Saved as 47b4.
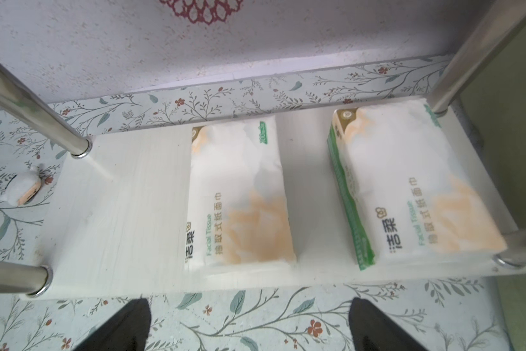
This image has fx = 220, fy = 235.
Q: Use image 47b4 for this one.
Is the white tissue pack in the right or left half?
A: right
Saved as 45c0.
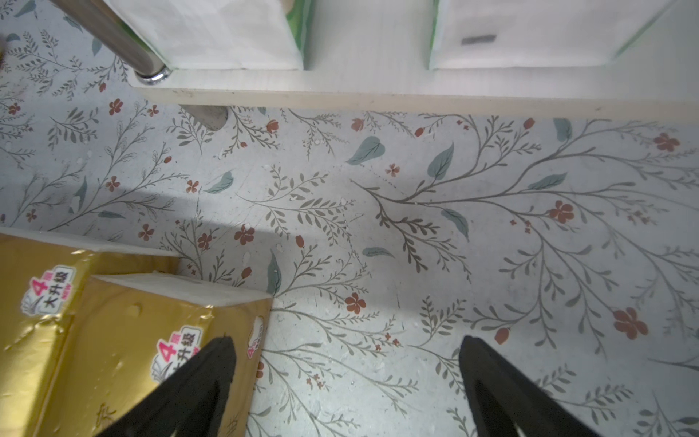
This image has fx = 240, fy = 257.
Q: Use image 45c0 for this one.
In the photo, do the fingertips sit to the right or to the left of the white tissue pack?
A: right
